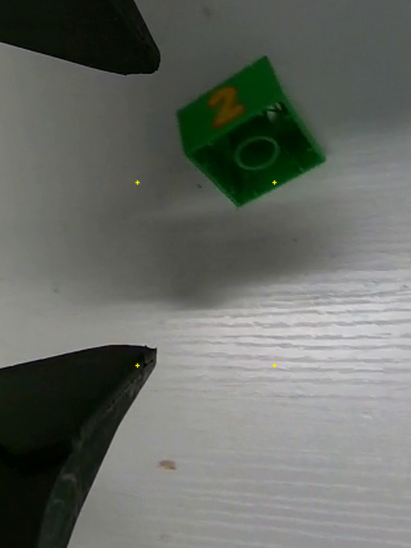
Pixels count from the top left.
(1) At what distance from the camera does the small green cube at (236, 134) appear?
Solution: 13.7 cm
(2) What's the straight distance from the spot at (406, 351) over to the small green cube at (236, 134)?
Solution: 8.6 cm
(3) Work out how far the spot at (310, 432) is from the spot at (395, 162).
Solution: 9.3 cm
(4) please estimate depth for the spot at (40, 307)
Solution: 20.4 cm
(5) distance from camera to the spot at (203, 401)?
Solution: 18.4 cm
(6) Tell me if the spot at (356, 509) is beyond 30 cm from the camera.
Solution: No
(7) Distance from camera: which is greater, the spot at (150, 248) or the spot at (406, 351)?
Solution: The spot at (150, 248)
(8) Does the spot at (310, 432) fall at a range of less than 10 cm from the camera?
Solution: No
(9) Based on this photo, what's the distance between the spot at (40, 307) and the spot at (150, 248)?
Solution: 5.7 cm
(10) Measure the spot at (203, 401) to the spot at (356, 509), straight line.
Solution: 6.1 cm
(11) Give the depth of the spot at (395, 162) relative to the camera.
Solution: 14.9 cm
